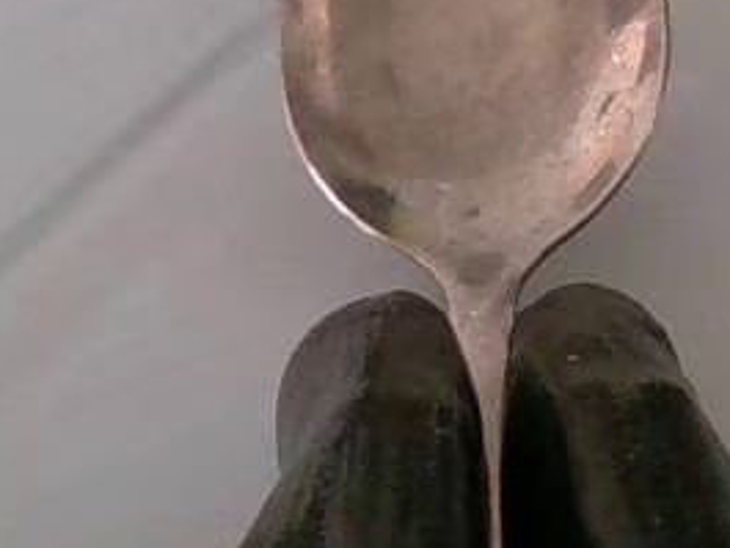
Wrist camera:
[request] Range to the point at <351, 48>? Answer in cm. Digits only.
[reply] 11.7
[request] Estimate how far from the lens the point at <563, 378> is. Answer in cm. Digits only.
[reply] 7.6
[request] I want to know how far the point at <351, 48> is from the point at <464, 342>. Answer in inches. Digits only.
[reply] 1.4
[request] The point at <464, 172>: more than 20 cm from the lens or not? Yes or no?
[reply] No.
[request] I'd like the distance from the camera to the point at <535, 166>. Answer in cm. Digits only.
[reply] 11.1
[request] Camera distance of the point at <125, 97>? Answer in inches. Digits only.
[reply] 5.6
